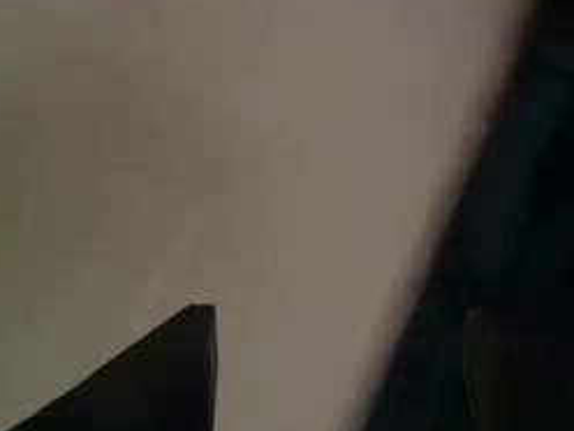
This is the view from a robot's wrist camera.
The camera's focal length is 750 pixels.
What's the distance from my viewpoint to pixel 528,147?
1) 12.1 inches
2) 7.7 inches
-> 2
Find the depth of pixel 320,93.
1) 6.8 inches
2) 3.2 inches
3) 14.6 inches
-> 1
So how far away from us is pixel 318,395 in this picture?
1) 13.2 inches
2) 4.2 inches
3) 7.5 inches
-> 3
